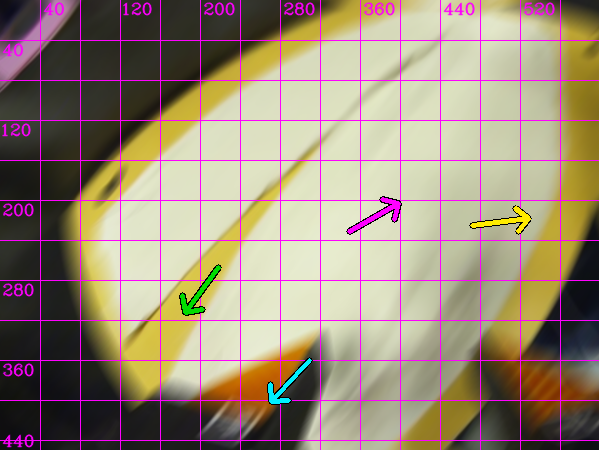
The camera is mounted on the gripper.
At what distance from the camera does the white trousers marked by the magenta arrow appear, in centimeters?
Roughly 25.0 cm.

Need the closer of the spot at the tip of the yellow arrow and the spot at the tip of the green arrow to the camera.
The spot at the tip of the yellow arrow.

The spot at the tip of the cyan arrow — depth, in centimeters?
Roughly 9.6 cm.

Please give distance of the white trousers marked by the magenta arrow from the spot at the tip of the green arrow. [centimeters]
Roughly 23.2 cm.

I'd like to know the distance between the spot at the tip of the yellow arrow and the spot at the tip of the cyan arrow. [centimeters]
Roughly 23.0 cm.

